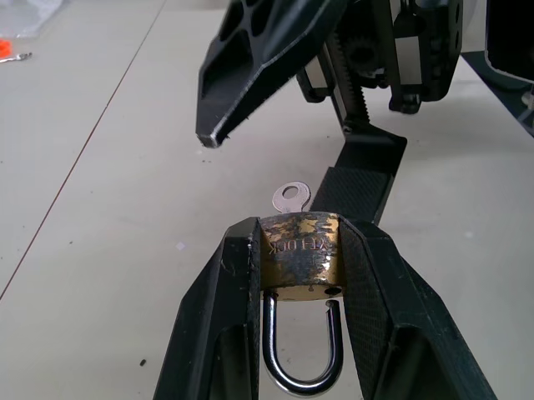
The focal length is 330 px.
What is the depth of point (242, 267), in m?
0.069
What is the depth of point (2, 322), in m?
0.176
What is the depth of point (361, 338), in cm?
7.2
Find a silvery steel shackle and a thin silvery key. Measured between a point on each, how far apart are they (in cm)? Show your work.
Silvery steel shackle: pixel (269, 327), depth ≈ 8.6 cm
Thin silvery key: pixel (293, 197), depth ≈ 11.8 cm
Gap in the image plane ≈ 3.6 cm
Depth gap = 11.8 - 8.6 = 3.2 cm
Distance = √(gap in the image plane² + depth gap²) = √(3.6² + 3.2²) = 4.8 cm
